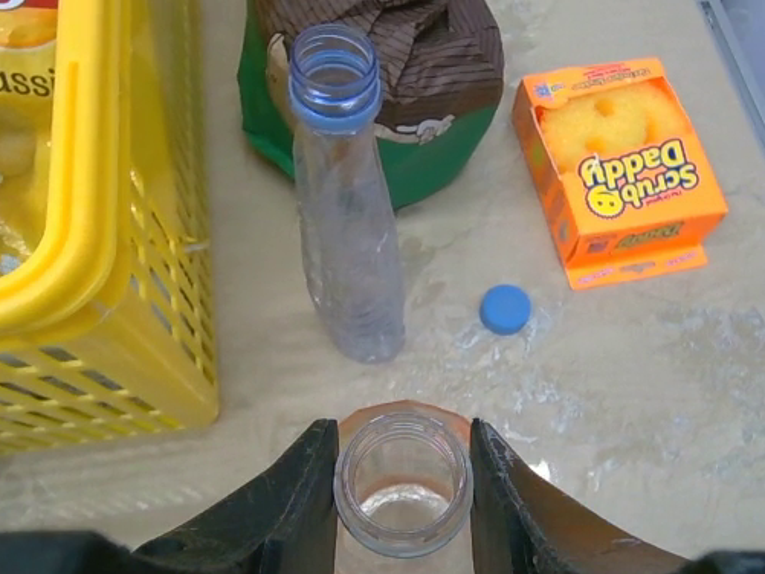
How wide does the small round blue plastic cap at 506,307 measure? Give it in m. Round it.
Best guess: 0.03 metres.

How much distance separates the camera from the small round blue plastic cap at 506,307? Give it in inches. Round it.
That's 16 inches.

